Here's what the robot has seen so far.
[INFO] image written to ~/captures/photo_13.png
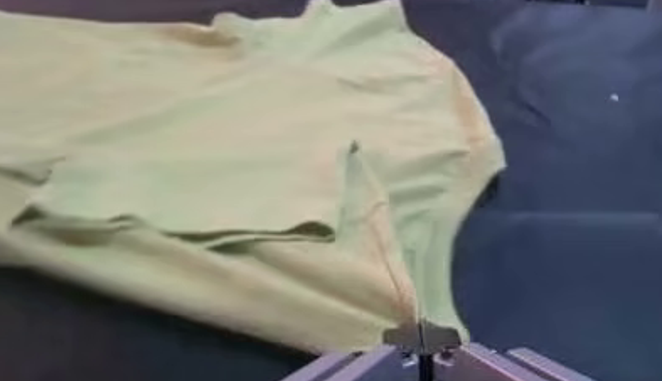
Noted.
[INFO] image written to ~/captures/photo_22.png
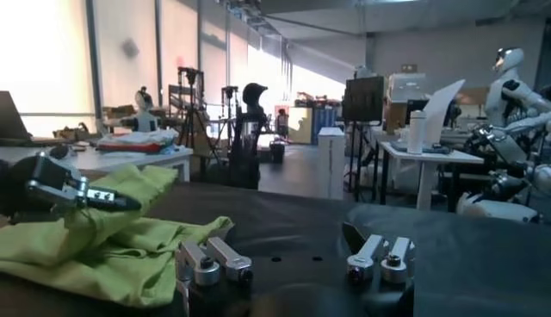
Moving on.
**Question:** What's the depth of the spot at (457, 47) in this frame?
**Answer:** About 659 centimeters.

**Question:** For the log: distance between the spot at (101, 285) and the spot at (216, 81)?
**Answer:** About 655 centimeters.

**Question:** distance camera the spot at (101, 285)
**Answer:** About 29 centimeters.

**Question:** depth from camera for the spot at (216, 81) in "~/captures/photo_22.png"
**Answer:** About 643 centimeters.

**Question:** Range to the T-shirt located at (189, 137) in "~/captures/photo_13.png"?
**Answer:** About 39 centimeters.

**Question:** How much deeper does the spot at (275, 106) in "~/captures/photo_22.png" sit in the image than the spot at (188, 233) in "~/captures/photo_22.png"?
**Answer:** About 689 centimeters.

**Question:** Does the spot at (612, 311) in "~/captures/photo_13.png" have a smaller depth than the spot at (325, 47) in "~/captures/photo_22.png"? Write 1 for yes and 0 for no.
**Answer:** 1

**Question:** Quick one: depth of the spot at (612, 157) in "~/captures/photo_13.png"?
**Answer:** About 34 centimeters.

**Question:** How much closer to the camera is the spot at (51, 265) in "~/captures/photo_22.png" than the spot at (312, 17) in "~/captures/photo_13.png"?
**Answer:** 18 centimeters.

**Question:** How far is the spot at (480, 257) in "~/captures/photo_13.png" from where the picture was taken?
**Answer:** About 29 centimeters.

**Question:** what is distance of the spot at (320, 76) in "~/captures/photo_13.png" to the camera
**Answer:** About 43 centimeters.

